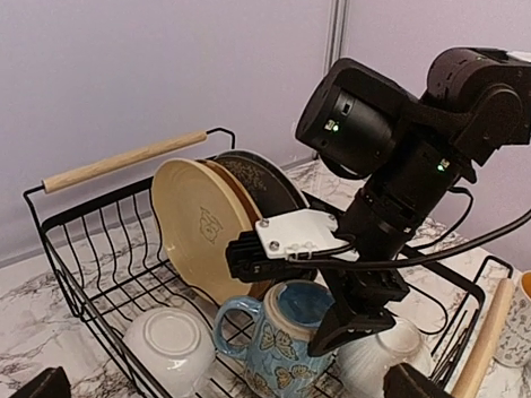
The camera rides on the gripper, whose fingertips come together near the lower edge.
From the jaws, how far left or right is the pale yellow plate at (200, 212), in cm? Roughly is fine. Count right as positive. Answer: -3
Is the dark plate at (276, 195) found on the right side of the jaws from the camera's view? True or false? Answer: True
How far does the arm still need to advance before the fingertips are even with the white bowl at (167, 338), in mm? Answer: 220
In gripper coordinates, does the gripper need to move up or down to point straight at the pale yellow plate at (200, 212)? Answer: down
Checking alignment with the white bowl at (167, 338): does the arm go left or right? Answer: left
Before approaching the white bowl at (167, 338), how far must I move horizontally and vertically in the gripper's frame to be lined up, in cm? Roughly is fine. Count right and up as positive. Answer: [-6, -20]
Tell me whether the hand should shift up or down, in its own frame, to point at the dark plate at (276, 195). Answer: down
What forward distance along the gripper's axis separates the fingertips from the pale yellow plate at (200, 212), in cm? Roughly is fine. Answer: 37
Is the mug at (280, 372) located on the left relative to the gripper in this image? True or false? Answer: False
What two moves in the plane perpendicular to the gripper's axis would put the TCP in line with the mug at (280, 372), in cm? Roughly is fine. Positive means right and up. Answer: [5, -22]
